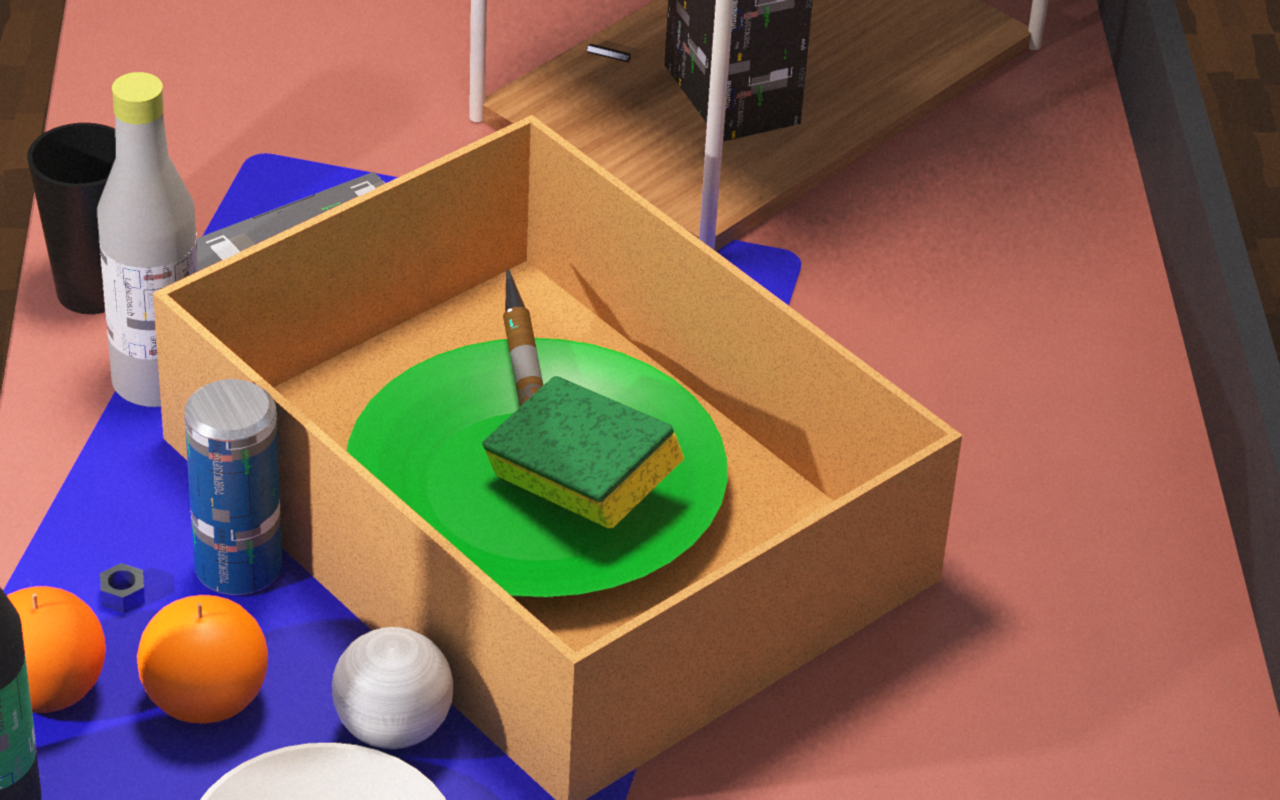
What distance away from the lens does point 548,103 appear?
231.1 cm

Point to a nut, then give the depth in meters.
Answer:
(121, 579), 1.943 meters

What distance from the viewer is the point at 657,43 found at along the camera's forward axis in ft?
7.785

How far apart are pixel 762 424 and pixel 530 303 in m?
0.202

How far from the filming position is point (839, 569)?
1891 millimetres

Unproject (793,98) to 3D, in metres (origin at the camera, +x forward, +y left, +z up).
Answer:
(2.286, -0.109, 0.214)

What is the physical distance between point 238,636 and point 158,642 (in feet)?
0.149

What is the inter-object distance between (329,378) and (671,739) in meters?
0.381

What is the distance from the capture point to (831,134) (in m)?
2.298

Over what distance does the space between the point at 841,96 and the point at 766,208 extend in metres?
0.141

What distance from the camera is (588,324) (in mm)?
2146

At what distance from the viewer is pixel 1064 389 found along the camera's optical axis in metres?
2.125

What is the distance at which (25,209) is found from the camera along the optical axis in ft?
11.316

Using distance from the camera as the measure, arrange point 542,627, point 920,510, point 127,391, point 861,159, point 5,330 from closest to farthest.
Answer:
point 542,627
point 920,510
point 127,391
point 861,159
point 5,330

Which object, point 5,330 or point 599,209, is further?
point 5,330

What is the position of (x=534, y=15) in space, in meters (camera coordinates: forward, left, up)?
(2.421, 0.079, 0.289)

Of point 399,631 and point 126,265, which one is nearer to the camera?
point 399,631

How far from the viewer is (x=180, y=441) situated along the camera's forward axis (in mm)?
2029
